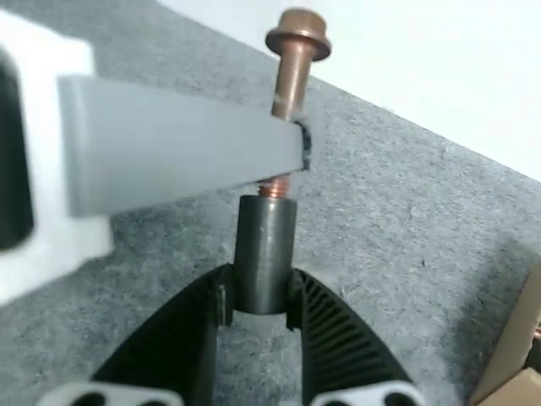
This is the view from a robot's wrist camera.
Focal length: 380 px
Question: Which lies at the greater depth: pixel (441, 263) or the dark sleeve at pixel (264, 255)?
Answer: pixel (441, 263)

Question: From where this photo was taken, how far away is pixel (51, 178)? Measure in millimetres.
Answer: 52 millimetres

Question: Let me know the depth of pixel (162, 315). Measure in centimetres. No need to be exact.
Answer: 10 centimetres

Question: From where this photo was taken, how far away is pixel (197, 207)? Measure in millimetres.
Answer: 283 millimetres

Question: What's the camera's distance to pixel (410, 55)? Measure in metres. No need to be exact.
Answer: 0.42 metres

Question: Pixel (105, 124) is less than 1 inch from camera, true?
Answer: no

